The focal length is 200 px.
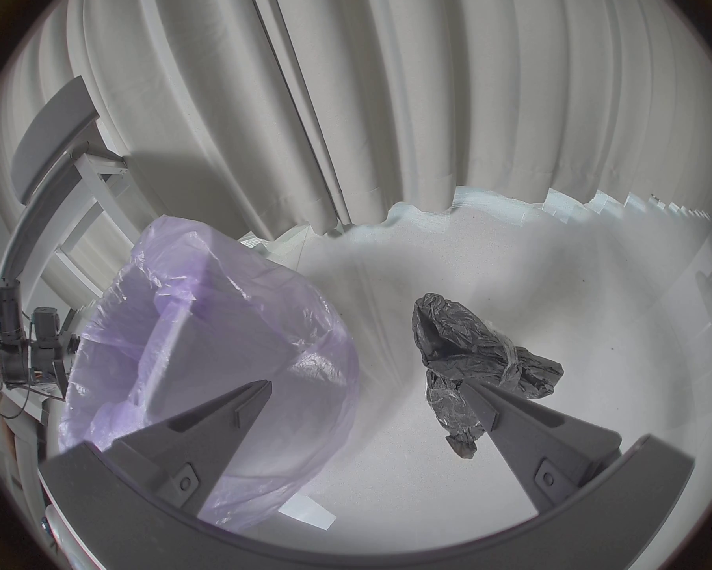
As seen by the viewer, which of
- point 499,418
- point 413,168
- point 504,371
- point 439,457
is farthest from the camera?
point 413,168

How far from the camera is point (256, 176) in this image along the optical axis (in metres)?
0.389

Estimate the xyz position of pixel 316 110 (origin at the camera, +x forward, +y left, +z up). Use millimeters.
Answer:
(265, 66, 283)

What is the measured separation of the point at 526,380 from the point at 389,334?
8.21 inches

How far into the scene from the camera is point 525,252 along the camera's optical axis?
317 mm

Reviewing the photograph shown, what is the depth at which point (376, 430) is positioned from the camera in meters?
0.221

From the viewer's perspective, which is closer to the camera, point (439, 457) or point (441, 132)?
point (439, 457)

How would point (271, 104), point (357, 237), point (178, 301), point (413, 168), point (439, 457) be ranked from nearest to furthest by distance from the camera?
point (178, 301), point (439, 457), point (271, 104), point (413, 168), point (357, 237)

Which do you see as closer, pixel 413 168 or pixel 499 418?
pixel 499 418

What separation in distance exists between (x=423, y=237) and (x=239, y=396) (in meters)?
0.416

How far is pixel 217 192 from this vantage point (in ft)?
1.490

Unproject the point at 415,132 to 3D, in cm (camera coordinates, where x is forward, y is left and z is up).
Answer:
(29.8, -10.3, 26.8)

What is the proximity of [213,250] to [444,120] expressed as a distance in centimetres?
38.2

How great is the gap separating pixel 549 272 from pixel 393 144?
38.3 cm

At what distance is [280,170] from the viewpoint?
0.403 m

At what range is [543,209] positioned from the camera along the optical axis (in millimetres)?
370

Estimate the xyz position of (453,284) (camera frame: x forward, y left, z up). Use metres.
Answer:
(0.323, -0.165, 0.002)

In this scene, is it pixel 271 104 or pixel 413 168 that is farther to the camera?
pixel 413 168

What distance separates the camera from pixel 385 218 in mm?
417

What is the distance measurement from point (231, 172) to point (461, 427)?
1.765ft

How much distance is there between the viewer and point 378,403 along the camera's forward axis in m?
0.242

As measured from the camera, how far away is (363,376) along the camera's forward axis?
0.270 m

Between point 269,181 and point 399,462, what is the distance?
55.6 cm
